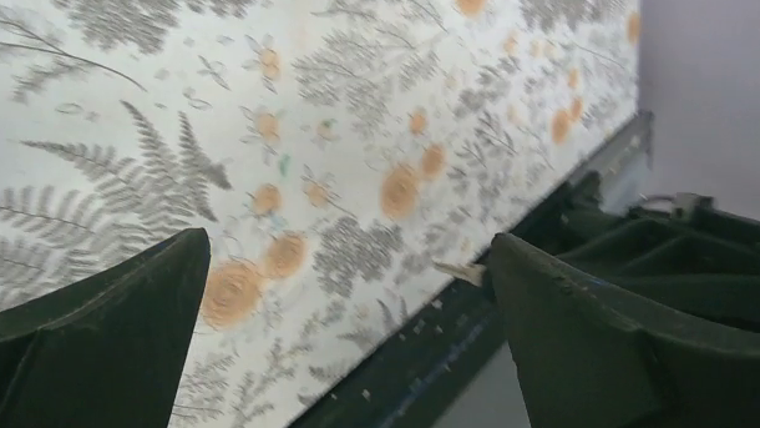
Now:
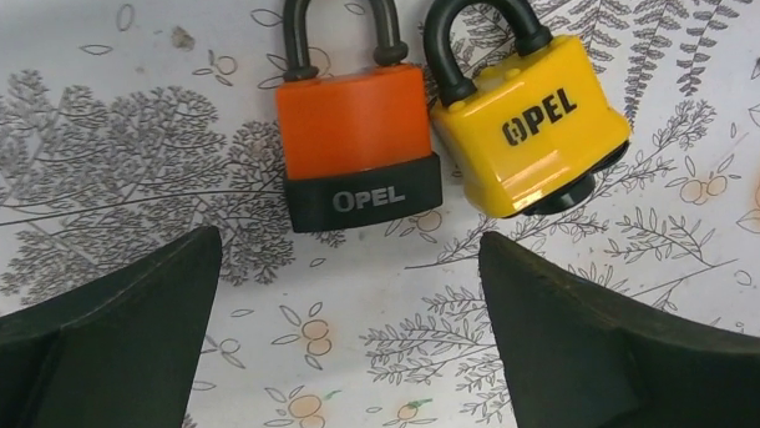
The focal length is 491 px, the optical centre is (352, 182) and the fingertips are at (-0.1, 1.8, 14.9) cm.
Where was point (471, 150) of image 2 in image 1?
out of view
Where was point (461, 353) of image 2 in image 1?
[346, 82]
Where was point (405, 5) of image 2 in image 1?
out of view
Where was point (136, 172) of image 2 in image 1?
out of view
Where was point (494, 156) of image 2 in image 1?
out of view
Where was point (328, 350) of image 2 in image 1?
[275, 74]
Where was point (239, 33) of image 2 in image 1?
out of view
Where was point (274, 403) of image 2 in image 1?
[246, 121]
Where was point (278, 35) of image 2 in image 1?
out of view
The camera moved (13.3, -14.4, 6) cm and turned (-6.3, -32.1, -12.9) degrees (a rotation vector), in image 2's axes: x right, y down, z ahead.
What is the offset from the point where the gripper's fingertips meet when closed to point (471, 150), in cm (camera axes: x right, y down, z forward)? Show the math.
Same point in image 1: out of view, so can't triangulate
Depth ~ 13.5 cm
Right of the camera = (x - centre x) * depth / focal length = (471 - 352) * 13.5 / 491 = 3.3 cm
Down from the camera = (y - centre y) * depth / focal length = (150 - 182) * 13.5 / 491 = -0.9 cm
Offset = (right, down, depth) - fingertips = (3.3, -0.9, 13.5) - (-0.1, 1.8, 14.9) = (3.4, -2.7, -1.4) cm
Between the fingers? no
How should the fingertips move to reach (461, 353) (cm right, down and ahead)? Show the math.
Same point in image 1: (346, 82)
Lens distortion: small
Without the rotation = (346, 82) rotated by (6.3, 32.1, 12.9) degrees = (692, 36)
Disparity in y = 36 - 353 = -317 px
Pixels from centre = 36 - 182 = -146 px
Depth = (focal length * move down - pixels from centre * move ahead) / disparity = (491 * (-14.4) - (-146) * 6) / (-317) = (-7070.4 - (-876)) / (-317) = -6194.4 / (-317) = 19.5 cm
Right of the camera = (x - centre x) * depth / focal length = (461 - 352) * 19.5 / 491 = 4.3 cm
Down from the camera = (y - centre y) * depth / focal length = (353 - 182) * 19.5 / 491 = 6.8 cm
Offset = (right, down, depth) - fingertips = (4.3, 6.8, 19.5) - (-0.1, 1.8, 14.9) = (4.4, 5.0, 4.6) cm
Between the fingers? no
